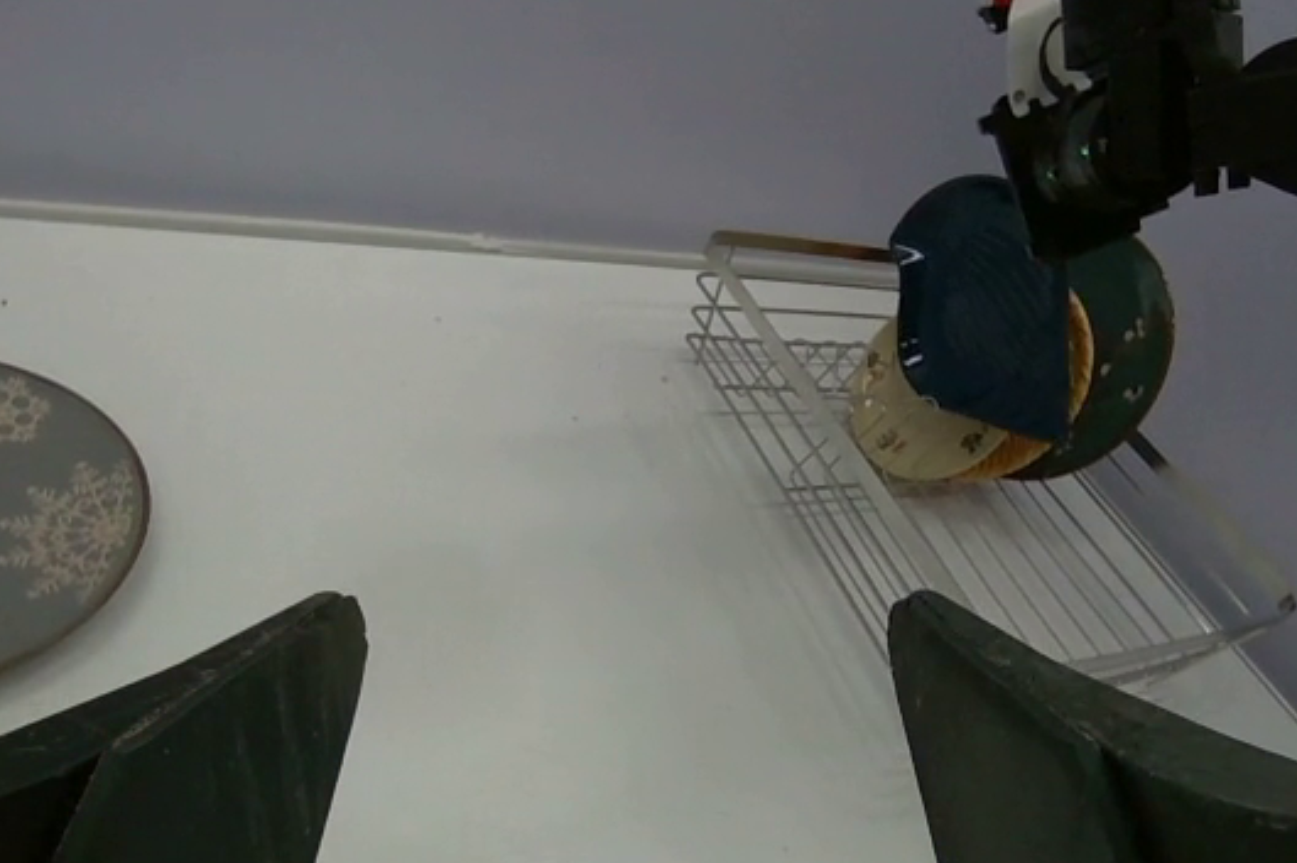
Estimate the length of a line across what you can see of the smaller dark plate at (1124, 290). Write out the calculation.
Actual span ~ 17.4 cm
Edges: (1078, 469), (1139, 242)
Span in pixels = sqrt((1139 - 1078)**2 + (469 - 242)**2) = 235 px
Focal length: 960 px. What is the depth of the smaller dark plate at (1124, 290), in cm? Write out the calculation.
Depth = focal length * actual span / span in pixels = 960 * 17.4 / 235 = 71.1 cm
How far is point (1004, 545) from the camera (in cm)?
76.7
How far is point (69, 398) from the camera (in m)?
0.503
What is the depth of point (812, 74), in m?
0.836
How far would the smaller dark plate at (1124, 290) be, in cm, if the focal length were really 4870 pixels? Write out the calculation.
Depth = focal length * actual span / span in pixels = 4870 * 17.4 / 235 = 360.6 cm
